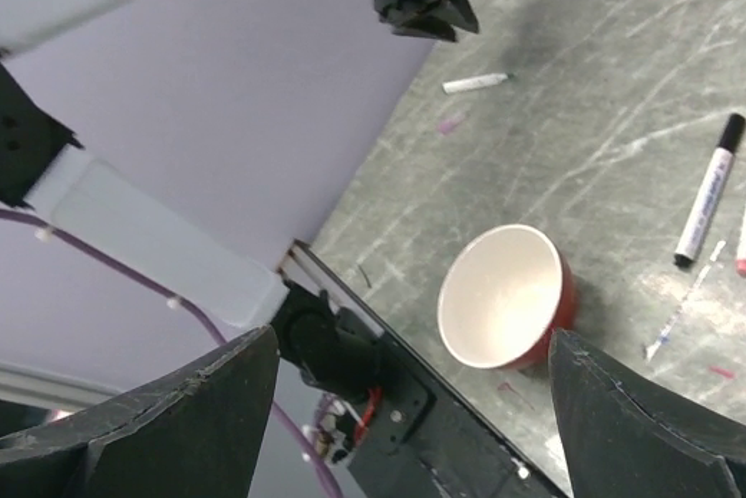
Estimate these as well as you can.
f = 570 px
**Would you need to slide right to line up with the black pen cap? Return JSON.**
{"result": true}

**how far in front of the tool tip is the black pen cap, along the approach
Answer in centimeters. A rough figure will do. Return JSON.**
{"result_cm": 26}

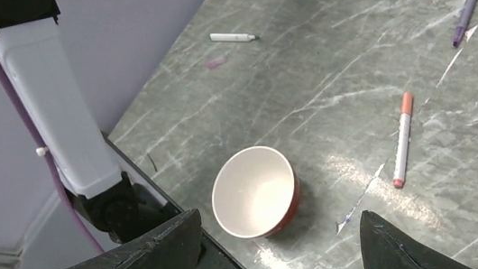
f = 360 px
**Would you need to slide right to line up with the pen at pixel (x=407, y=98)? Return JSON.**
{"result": true}

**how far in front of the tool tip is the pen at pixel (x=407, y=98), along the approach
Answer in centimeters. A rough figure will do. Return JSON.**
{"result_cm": 28}

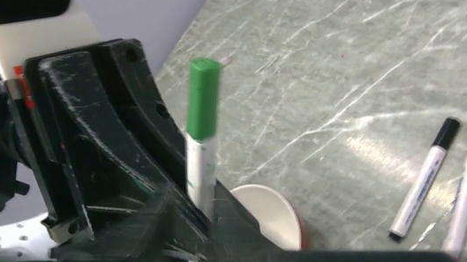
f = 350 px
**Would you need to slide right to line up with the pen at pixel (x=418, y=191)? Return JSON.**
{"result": true}

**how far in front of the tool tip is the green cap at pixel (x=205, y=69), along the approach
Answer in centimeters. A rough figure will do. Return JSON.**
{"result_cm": 2}

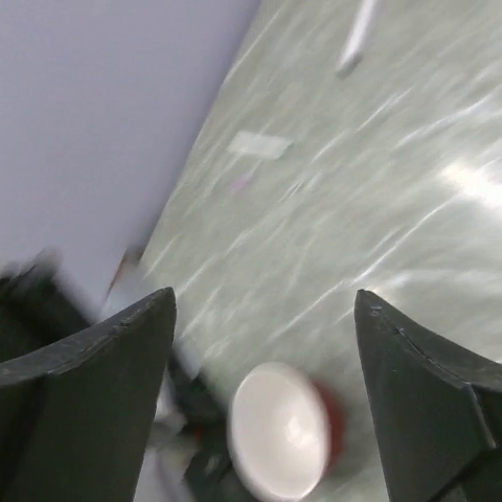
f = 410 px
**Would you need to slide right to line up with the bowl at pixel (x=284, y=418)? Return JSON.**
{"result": true}

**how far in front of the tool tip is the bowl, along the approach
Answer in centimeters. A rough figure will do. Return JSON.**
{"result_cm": 6}

